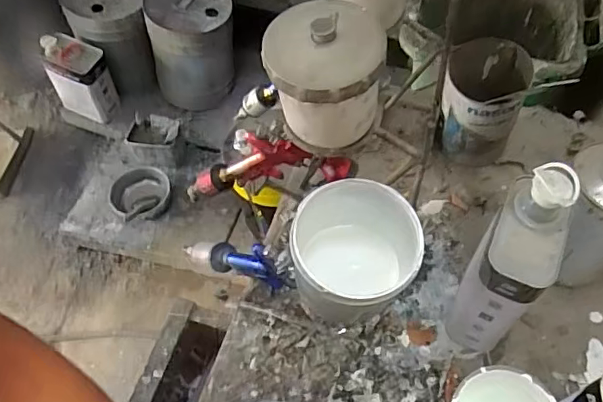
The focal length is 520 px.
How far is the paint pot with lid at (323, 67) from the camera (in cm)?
47.0
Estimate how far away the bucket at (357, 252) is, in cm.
43.0
